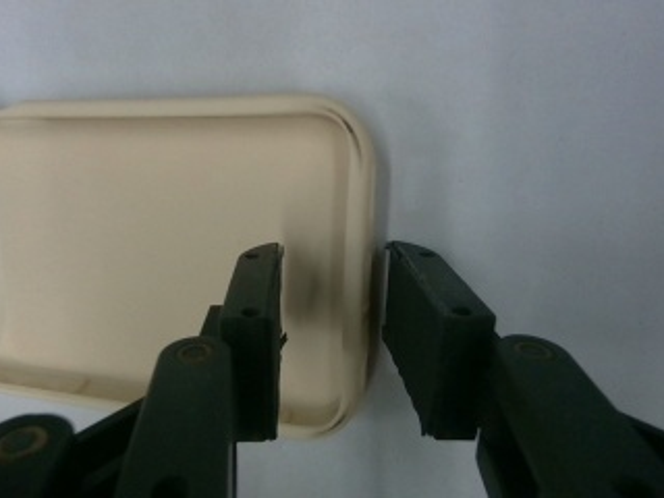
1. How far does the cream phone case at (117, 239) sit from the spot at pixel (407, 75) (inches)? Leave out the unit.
3.3
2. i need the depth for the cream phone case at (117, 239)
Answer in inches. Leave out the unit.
4.6
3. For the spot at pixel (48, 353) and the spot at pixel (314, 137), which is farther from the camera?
spot at pixel (48, 353)
